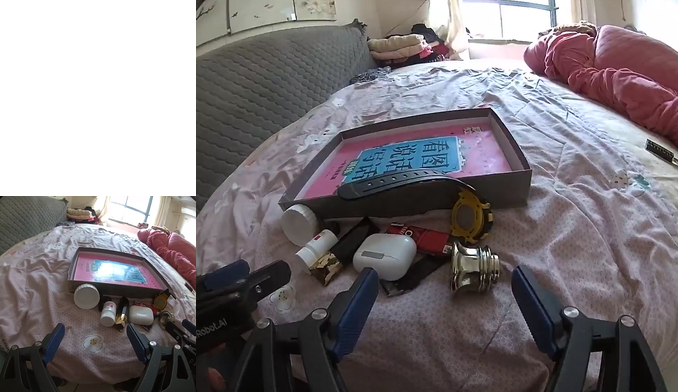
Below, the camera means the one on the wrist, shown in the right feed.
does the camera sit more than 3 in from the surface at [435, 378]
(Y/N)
Y

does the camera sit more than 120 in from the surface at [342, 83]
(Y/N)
N

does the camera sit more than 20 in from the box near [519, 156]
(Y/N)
N

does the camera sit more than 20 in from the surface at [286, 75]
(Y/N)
Y

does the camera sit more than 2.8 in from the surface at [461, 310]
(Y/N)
Y

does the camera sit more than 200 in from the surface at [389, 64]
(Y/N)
N

